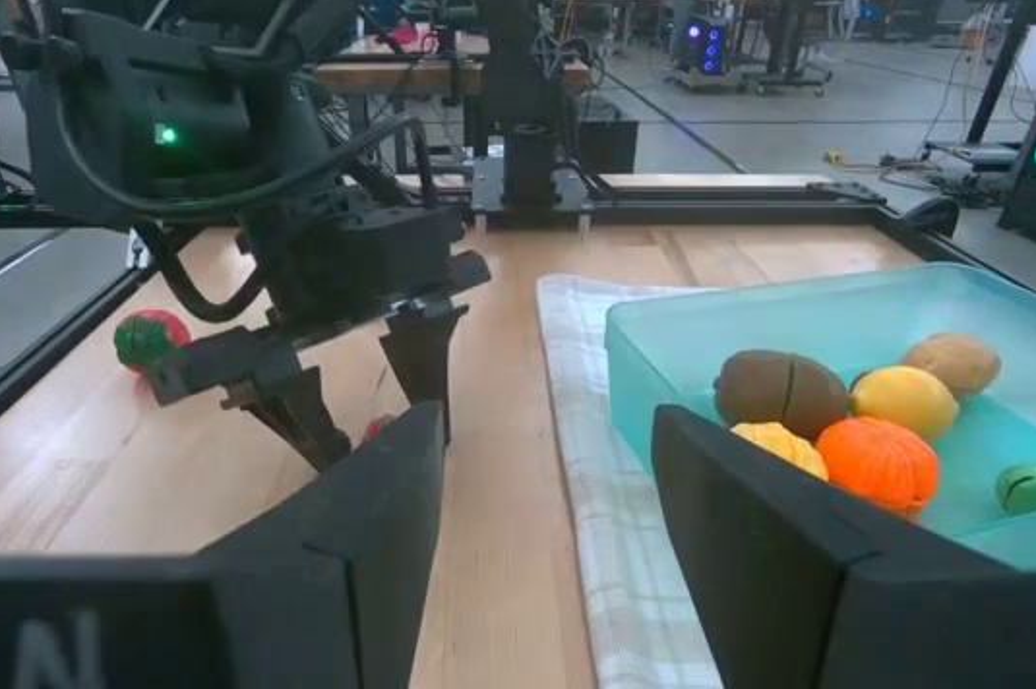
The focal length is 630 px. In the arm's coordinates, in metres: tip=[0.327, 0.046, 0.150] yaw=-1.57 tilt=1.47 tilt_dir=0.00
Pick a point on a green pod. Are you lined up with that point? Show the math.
Green pod: pixel (1033, 486)
Spot straight below the gripper: below the picture
Offset right in the picture ≈ 0.232 m
Offset up in the picture ≈ 0.127 m
Picture right, in the arm's axes = (cos(yaw), sin(yaw)) = (cos(-1.57), sin(-1.57)) = (0.001, -1.000)
Picture up, in the arm's axes = (-sin(yaw), cos(yaw)) = (1.000, 0.001)
Move = offset right × picture right + offset up × picture up = 0.232 × (0.001, -1.000) + 0.127 × (1.000, 0.001) = (0.127, -0.232) m
New position = tip + move = (0.327, 0.046) + (0.127, -0.232) = (0.454, -0.186) m
Distance to move = √(0.127² + (-0.232)²) = 0.264 m
Lined up (within 0.02 m)? 0.264 ≥ 0.02, so no
